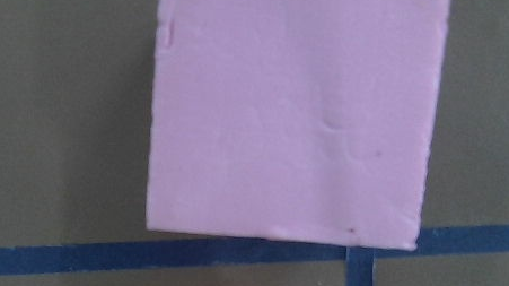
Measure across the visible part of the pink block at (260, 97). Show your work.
Actual span ≈ 6.2 cm
Edge pixels: (154, 89), (435, 111)
Apparent span = √((435 − 154)² + (111 − 89)²) = 282 px
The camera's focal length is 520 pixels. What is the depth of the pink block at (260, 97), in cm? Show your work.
Depth = focal length × actual span / apparent span = 520 × 6.2 / 282 = 11.4 cm
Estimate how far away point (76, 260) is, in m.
0.179
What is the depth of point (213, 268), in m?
0.180
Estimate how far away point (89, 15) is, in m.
0.166
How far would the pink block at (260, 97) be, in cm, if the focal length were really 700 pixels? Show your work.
Depth = focal length × actual span / apparent span = 700 × 6.2 / 282 = 15.4 cm
